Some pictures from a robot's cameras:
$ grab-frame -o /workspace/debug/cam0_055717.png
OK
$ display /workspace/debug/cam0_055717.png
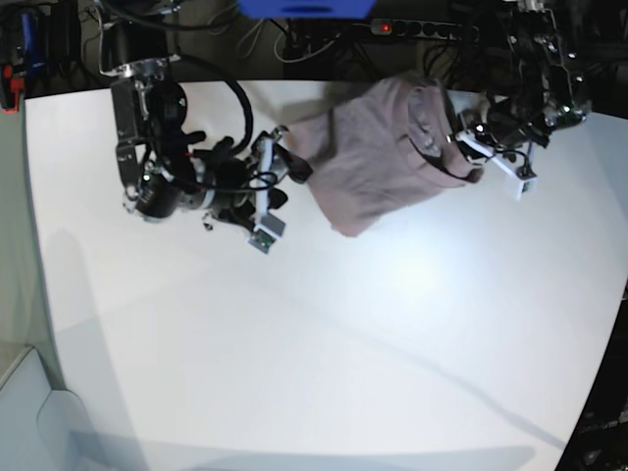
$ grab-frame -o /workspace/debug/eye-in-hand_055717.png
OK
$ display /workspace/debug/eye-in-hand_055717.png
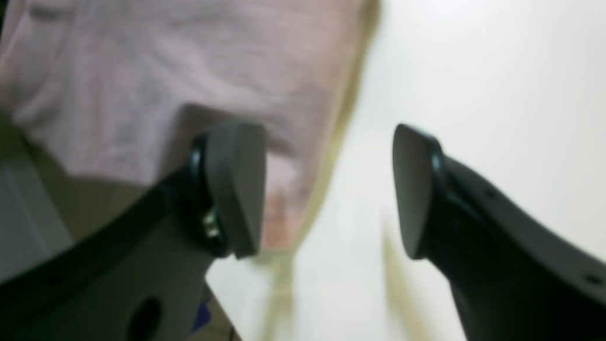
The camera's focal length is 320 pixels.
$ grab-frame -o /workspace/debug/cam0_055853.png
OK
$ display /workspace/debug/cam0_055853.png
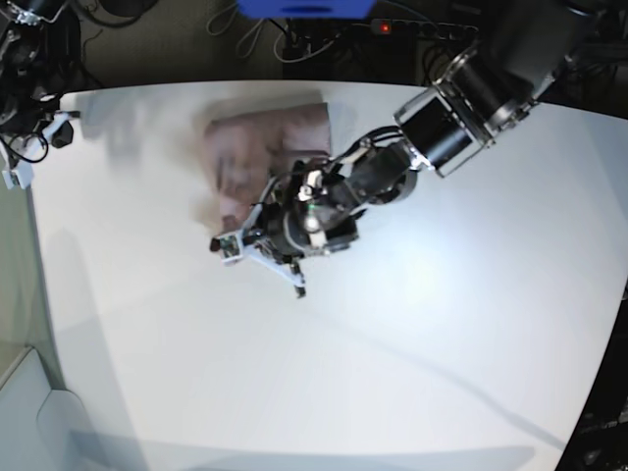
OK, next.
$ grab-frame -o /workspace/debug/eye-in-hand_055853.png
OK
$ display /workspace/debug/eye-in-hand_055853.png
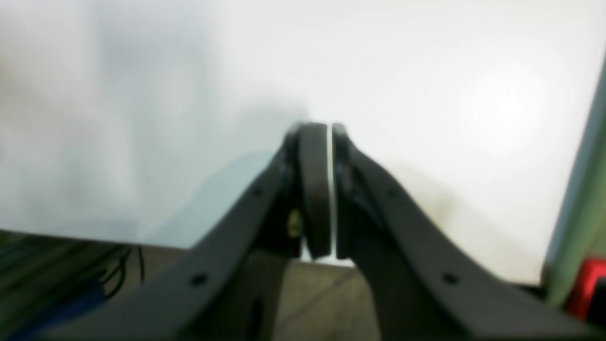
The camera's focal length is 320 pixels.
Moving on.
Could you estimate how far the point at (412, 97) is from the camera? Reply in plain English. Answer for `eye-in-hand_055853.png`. The photo places the point at (412, 97) at a depth of 12.7cm.
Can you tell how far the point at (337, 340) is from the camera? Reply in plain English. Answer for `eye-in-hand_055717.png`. The point at (337, 340) has a depth from the camera of 16.9cm.
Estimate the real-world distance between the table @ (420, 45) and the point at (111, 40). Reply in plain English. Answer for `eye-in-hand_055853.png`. The 3D distance between the table @ (420, 45) and the point at (111, 40) comes to 13.0cm.
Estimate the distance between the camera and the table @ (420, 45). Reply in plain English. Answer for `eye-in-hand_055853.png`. From where the picture was taken, the table @ (420, 45) is about 12.1cm away.
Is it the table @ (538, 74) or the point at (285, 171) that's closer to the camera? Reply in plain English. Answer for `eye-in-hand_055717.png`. Comparing the table @ (538, 74) and the point at (285, 171), the smaller distance from the camera belongs to the table @ (538, 74).
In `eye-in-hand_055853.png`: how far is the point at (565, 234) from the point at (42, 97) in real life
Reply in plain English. The point at (42, 97) and the point at (565, 234) sit about 24.2cm from each other.
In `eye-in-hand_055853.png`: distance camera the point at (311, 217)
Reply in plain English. The distance from the camera to the point at (311, 217) is 9.4cm.
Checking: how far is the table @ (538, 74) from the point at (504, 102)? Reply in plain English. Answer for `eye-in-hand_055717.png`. Straight-line distance, the table @ (538, 74) to the point at (504, 102): 1.8cm.
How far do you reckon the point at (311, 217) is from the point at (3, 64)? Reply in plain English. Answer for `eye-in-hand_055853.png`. The point at (3, 64) lies at a distance from the point at (311, 217) of about 16.3cm.
